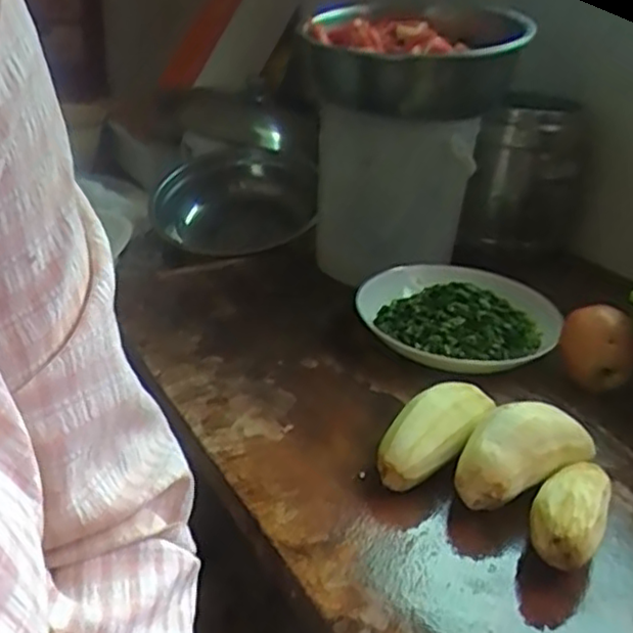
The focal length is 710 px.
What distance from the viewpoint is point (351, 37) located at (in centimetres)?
82.9

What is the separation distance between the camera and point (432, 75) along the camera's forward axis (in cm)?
78.4

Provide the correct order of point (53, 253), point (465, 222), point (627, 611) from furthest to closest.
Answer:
1. point (465, 222)
2. point (627, 611)
3. point (53, 253)

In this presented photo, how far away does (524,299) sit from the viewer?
0.759 meters

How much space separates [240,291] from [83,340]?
0.558 meters

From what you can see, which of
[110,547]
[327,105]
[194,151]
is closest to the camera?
[110,547]

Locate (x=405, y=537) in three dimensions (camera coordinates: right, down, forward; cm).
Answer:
(6.1, 15.1, 48.5)

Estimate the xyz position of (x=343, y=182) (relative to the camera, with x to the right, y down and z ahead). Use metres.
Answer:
(0.033, -0.164, 0.866)

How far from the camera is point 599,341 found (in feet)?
2.194

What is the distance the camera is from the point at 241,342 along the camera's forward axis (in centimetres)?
72.9

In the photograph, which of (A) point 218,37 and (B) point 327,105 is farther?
(A) point 218,37

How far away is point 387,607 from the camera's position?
435 mm

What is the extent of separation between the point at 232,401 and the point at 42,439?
367 millimetres

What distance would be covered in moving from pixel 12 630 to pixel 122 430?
101 mm

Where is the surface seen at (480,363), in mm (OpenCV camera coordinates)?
(149, 43, 646)

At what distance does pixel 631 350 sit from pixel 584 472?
0.604 ft

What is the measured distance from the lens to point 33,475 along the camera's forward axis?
0.822ft

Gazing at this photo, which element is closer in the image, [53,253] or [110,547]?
[53,253]

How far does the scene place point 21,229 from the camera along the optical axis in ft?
0.799

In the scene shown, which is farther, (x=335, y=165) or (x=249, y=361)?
(x=335, y=165)

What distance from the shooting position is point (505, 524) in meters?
0.504

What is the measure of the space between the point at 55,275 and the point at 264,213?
0.799 m

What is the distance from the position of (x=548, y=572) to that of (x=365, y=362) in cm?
28.8
